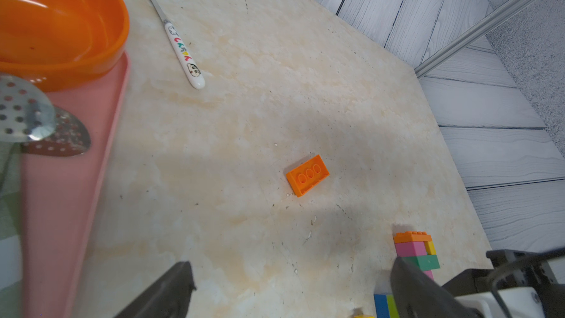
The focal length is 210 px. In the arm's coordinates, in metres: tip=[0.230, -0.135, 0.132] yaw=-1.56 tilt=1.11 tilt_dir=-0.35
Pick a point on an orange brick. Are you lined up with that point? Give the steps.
Orange brick: at (308, 175)
Going straight down, the gripper lands at: (205, 274)
Offset right in the image ≈ 0.112 m
Offset up in the image ≈ 0.108 m
Image right, in the arm's axes = (cos(yaw), sin(yaw)) = (cos(-1.56), sin(-1.56)) = (0.011, -1.000)
Image up, in the arm's axes = (-sin(yaw), cos(yaw)) = (1.000, 0.011)
Move = offset right · image right + offset up · image up = 0.112 · (0.011, -1.000) + 0.108 · (1.000, 0.011) = (0.109, -0.111) m
Goal = tip + move = (0.230, -0.135) + (0.109, -0.111) = (0.339, -0.246) m
Length of the move = √(0.109² + (-0.111)²) = 0.156 m
Lined up (within 0.02 m)? 0.156 ≥ 0.02, so no
